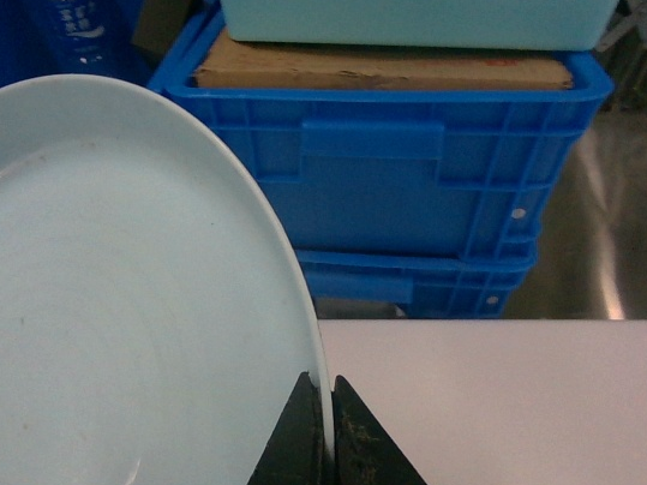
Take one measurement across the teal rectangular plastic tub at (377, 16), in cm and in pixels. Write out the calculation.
Physical size ≈ 28.9 cm
Opposite edges: (226, 16), (609, 16)
Size in pixels = 609 - 226 = 383 px
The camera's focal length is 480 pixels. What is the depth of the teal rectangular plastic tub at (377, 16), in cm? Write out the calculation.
Distance from the camera = focal length * physical size / size in pixels = 480 * 28.9 / 383 = 36.2 cm
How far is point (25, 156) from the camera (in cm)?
14.2
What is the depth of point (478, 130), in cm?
34.0
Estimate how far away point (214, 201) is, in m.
0.12
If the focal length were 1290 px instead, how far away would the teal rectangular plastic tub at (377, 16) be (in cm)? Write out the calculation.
Distance from the camera = focal length * physical size / size in pixels = 1290 * 28.9 / 383 = 97.3 cm
